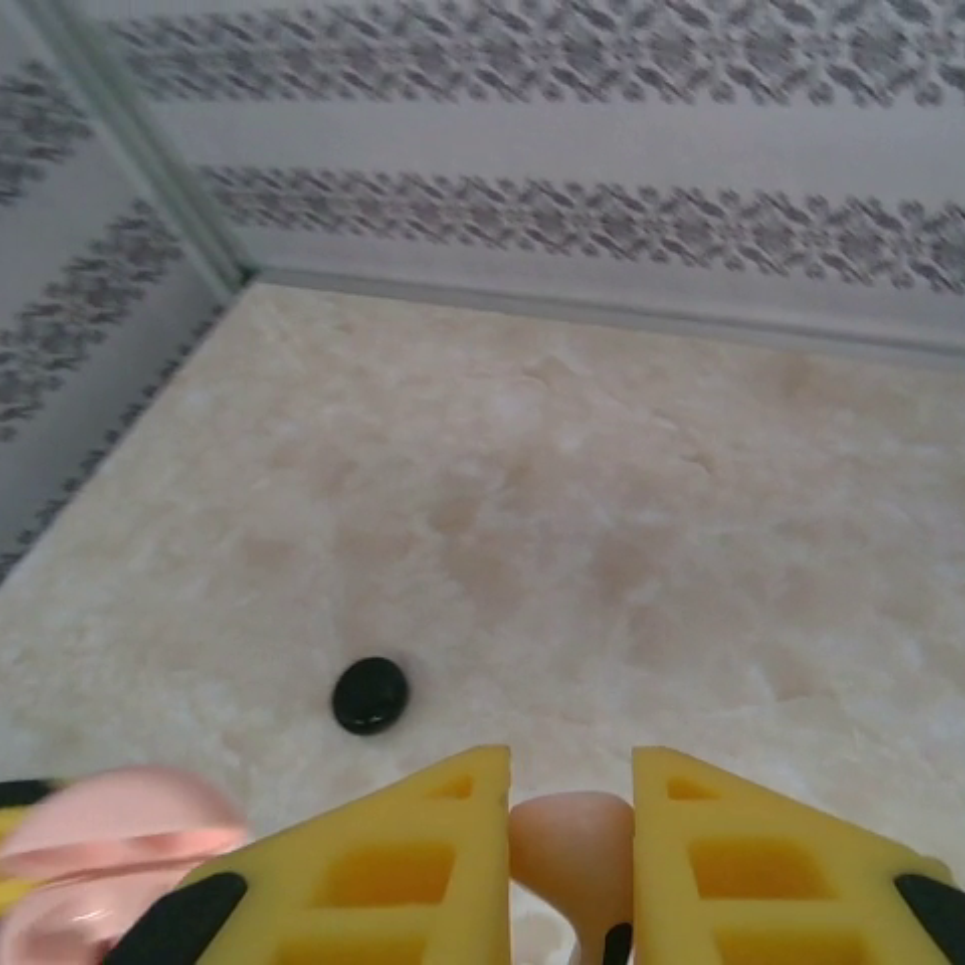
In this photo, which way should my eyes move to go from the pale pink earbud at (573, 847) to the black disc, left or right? left
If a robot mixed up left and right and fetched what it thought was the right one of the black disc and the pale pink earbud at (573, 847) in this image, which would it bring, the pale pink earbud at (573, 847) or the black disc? the black disc
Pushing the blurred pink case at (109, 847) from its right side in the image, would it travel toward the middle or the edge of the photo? the edge
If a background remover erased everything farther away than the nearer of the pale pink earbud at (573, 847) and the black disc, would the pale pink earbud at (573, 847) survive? yes
